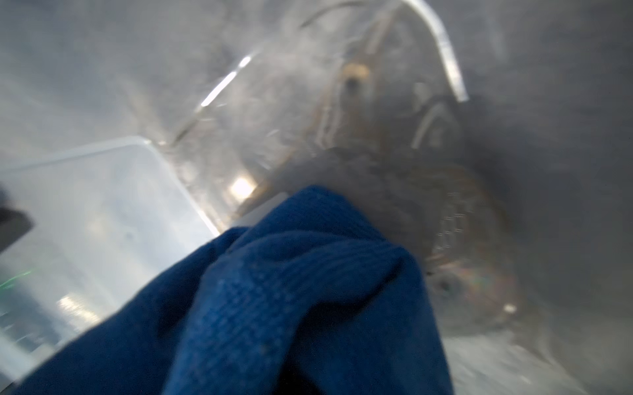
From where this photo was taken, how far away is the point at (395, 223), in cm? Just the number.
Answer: 7.8
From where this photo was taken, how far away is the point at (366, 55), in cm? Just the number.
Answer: 6.2
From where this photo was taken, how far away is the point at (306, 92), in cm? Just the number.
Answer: 7.0
